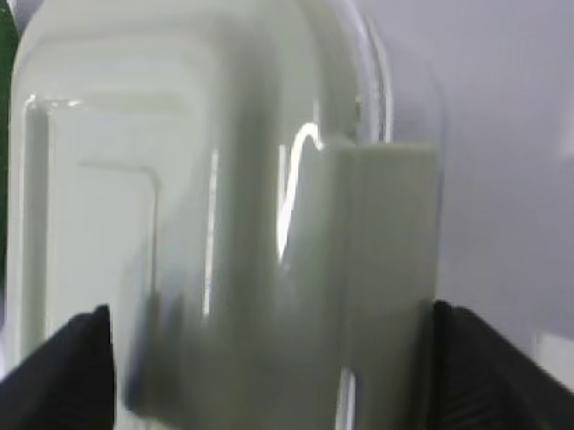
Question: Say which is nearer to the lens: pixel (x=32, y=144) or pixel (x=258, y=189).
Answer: pixel (x=258, y=189)

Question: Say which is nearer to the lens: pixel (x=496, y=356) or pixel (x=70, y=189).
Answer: pixel (x=496, y=356)

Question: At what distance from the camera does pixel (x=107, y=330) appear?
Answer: about 112mm

